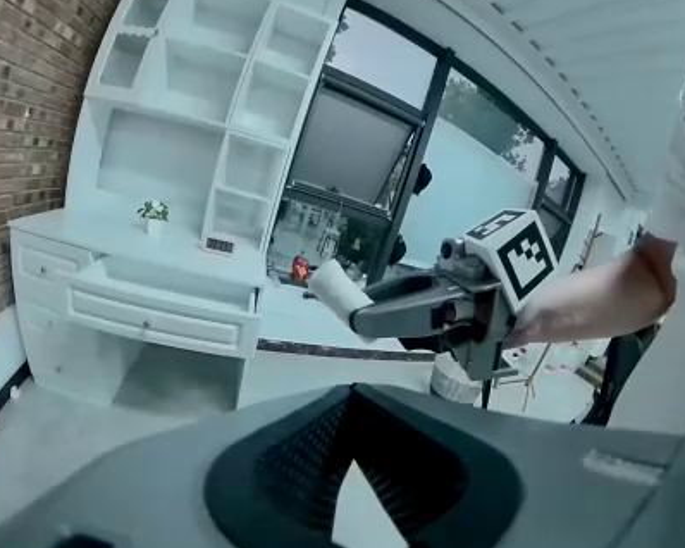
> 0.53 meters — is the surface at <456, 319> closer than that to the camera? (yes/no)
Yes
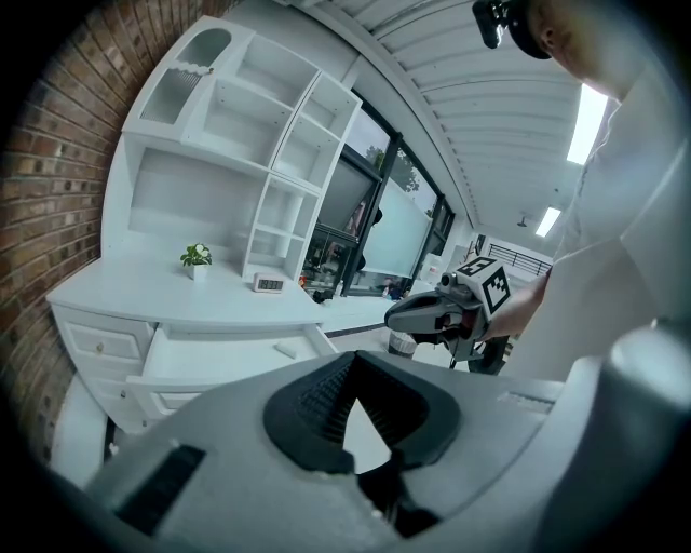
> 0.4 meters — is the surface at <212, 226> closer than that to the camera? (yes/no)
No
